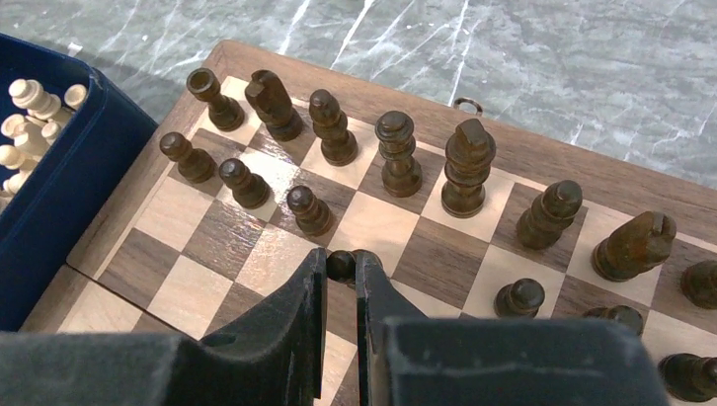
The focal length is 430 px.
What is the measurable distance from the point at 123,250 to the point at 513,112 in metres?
0.20

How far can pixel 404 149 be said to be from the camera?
15.8 cm

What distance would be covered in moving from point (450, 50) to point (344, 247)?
0.13m

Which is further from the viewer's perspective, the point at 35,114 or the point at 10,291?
the point at 35,114

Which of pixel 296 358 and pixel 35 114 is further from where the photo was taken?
pixel 35 114

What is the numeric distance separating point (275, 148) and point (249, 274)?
62 mm

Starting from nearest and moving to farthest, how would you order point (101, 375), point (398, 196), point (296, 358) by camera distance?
point (101, 375)
point (296, 358)
point (398, 196)

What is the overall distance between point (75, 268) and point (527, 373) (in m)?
0.22

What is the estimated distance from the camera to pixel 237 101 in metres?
0.22

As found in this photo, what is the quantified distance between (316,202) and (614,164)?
12.5 centimetres

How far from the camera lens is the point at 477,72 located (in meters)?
0.23

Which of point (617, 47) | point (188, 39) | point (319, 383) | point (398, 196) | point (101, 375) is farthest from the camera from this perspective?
point (188, 39)

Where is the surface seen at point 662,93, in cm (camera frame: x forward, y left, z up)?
(21.2, -15.2, 5.5)

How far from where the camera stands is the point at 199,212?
201 mm

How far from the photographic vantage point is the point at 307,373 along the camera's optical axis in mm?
95

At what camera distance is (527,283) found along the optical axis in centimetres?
14.0

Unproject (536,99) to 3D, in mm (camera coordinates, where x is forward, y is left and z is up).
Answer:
(222, -93, 54)

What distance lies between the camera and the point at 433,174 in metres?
0.19

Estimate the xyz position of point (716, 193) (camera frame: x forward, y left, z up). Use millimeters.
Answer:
(166, -141, 4)

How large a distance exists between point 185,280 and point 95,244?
5.3cm

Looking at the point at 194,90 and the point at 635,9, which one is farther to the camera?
the point at 635,9

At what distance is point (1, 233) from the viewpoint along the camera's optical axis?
17.8cm

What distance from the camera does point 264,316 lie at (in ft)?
0.30
